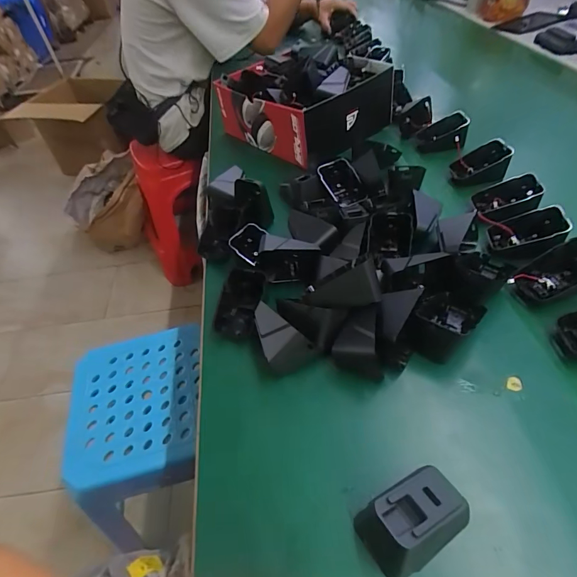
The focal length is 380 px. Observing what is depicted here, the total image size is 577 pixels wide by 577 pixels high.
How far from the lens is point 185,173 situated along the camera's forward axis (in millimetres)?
1250

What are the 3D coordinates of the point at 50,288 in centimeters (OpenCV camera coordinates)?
(-99.2, 0.0, 155.1)

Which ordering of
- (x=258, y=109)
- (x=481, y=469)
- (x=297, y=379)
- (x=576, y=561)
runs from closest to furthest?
(x=576, y=561) → (x=481, y=469) → (x=297, y=379) → (x=258, y=109)

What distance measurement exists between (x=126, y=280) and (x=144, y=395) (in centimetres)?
98.1

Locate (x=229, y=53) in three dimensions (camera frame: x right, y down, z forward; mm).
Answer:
(-150, -592, 973)

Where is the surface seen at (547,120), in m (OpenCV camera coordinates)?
(0.519, -0.335, 0.795)

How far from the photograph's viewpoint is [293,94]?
56.3 centimetres

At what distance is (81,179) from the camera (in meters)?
1.456

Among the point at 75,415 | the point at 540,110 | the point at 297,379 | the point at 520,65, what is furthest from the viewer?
the point at 520,65

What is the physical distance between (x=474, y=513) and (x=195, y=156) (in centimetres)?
128.5

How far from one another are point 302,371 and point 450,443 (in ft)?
0.413

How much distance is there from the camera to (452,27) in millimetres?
1154

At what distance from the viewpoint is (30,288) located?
1.555 metres

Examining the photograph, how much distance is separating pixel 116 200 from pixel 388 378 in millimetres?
1436

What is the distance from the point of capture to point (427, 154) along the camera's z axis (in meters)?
0.584

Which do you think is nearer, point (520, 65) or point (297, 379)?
point (297, 379)

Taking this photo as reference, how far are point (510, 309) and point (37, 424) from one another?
1406 millimetres

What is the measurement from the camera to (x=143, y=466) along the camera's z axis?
574 mm

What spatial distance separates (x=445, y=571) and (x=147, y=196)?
1306mm

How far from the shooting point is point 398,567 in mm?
234

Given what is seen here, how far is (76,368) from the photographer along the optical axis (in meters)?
0.714

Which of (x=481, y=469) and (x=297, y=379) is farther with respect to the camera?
(x=297, y=379)
